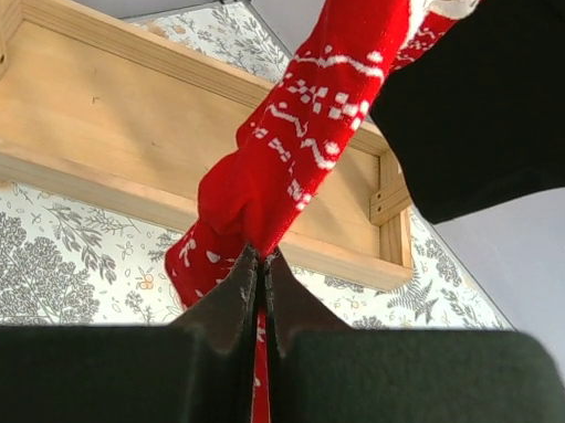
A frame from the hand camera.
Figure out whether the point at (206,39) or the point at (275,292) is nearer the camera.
the point at (275,292)
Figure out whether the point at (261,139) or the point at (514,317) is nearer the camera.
the point at (261,139)
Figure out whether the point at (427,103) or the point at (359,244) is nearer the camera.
the point at (427,103)
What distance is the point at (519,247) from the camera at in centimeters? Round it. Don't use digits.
sixty-two centimetres
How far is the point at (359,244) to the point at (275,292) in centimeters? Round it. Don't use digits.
fifty-one centimetres
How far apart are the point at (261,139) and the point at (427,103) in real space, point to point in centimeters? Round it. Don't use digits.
thirty-one centimetres
